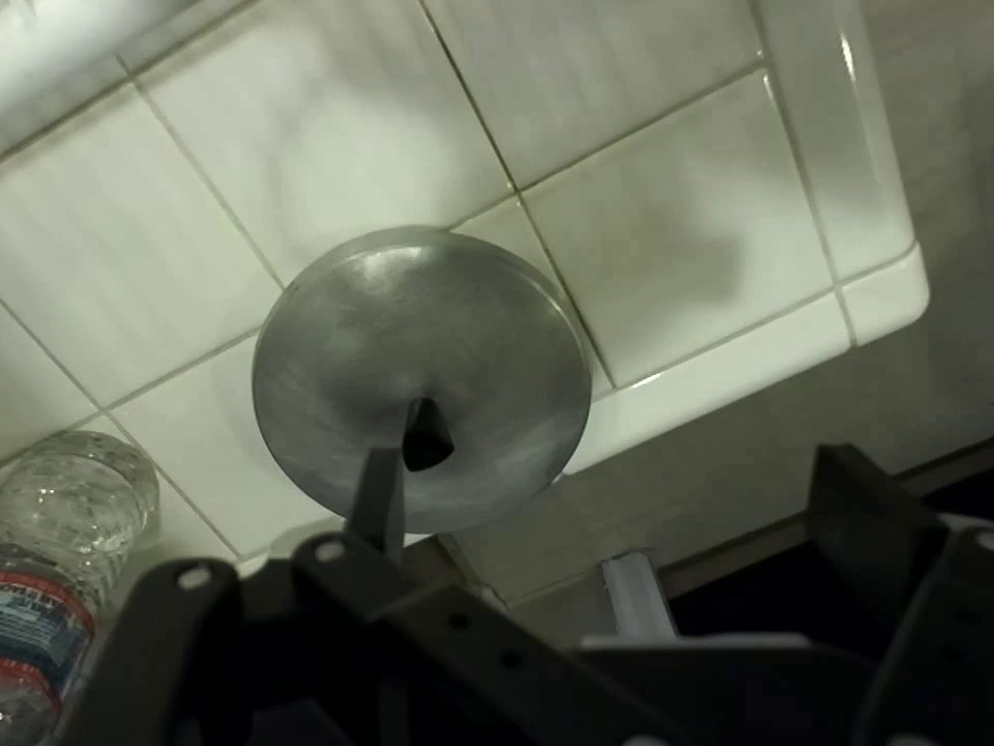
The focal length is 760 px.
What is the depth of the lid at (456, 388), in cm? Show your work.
True size ≈ 15.0 cm
Endpoints: (259, 337), (586, 422)
Size in the image = sqrt((586 - 259)^2 + (422 - 337)^2) = 338 px
Distance from the camera = focal length * true size / size in the image = 760 * 15.0 / 338 = 33.7 cm
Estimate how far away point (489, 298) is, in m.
0.32
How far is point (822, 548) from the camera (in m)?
0.16
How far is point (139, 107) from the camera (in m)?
0.30
